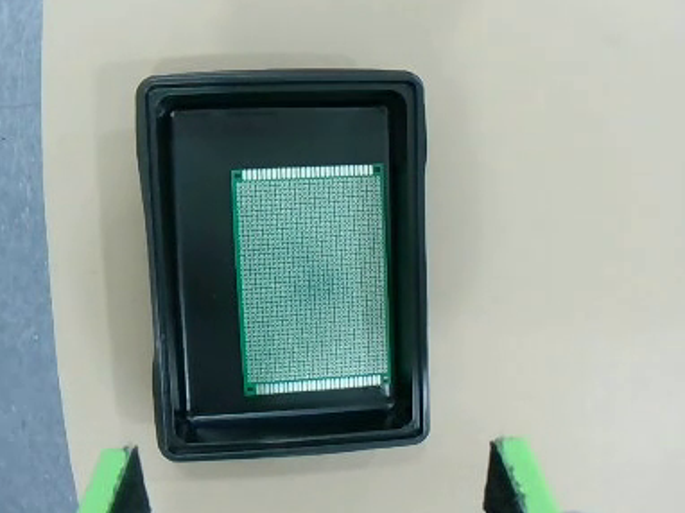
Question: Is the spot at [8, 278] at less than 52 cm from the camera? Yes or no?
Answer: No

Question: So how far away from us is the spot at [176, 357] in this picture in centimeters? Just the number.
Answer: 31.9

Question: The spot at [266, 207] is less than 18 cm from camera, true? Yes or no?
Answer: No

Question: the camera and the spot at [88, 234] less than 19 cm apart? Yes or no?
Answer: No

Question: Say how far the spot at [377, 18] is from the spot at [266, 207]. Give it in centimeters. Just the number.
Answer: 11.9

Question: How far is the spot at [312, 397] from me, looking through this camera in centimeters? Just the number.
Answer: 34.4

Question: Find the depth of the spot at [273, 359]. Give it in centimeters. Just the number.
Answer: 33.9

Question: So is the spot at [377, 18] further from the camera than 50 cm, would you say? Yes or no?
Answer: No

